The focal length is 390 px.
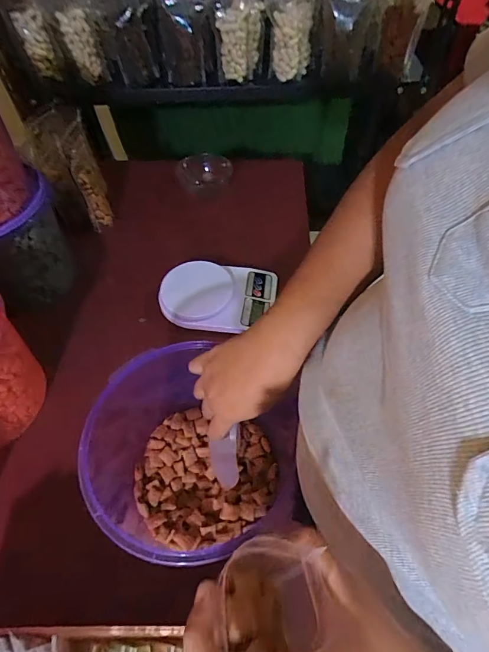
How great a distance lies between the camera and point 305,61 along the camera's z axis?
0.819 meters

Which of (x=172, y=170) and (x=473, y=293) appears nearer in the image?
(x=473, y=293)

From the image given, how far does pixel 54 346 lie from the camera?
769mm

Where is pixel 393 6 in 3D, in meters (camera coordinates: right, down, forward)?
(0.298, -0.641, 0.774)

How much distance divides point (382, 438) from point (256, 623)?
4.69 inches

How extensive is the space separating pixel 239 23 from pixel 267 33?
0.059 metres

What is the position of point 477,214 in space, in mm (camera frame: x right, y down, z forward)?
(90, -43, 149)

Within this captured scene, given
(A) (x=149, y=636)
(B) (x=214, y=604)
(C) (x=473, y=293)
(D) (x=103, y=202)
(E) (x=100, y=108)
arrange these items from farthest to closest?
(E) (x=100, y=108) → (D) (x=103, y=202) → (A) (x=149, y=636) → (B) (x=214, y=604) → (C) (x=473, y=293)

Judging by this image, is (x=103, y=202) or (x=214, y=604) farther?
(x=103, y=202)

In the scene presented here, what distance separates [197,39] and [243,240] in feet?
1.372

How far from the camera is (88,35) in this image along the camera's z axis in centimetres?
82.7

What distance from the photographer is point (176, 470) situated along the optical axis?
483 millimetres

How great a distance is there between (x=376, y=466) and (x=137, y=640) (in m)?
0.326

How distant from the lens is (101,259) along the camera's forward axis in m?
0.743

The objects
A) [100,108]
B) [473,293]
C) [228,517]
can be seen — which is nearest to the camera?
[473,293]

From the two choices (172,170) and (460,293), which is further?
(172,170)

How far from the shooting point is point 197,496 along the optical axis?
0.477 m

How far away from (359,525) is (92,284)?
2.138 ft

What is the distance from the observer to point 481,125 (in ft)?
0.526

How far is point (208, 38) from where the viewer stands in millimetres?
789

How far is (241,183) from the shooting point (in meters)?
0.909

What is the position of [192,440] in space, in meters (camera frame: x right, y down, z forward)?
(-0.068, 0.149, 0.499)

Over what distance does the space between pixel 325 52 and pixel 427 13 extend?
20.8 centimetres
